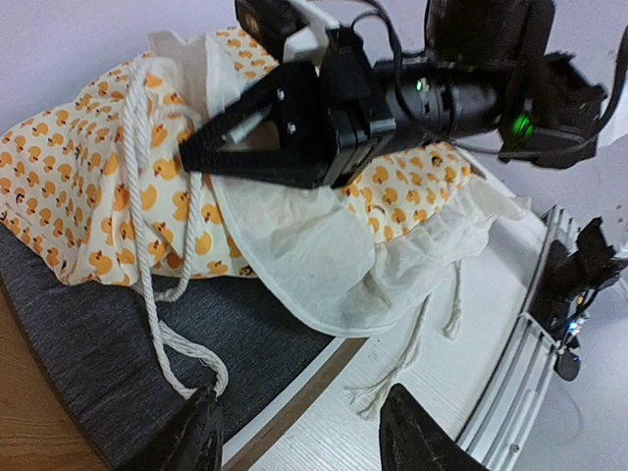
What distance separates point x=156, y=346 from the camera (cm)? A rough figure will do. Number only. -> 22
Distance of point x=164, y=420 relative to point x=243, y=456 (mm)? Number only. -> 63
